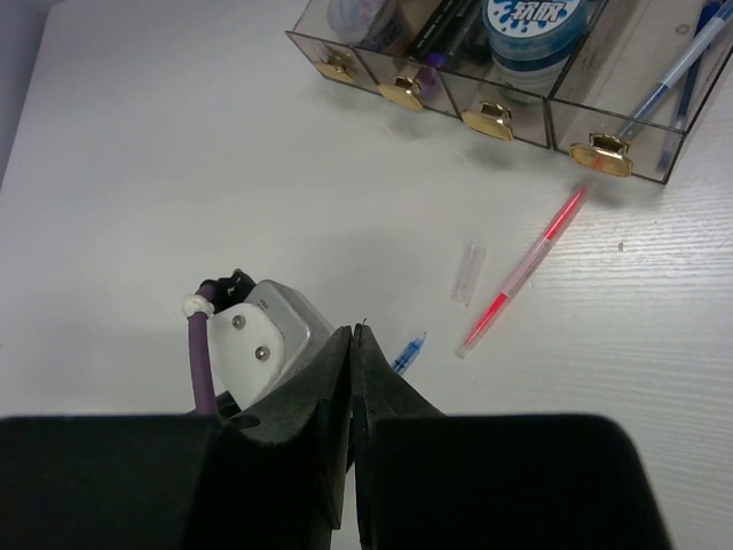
Which has the larger distance to the camera, the surface at [582, 251] or the surface at [680, 452]? the surface at [582, 251]
Need depth of the bins at [641, 104] from the camera. Answer in inches. approx. 12.2 inches
Please identify which of the surface at [562, 380] and the surface at [155, 334] is nearest the camera. the surface at [562, 380]
How far is the bins at [641, 104] from the roll at [536, 21] (inches)? approx. 3.8 inches
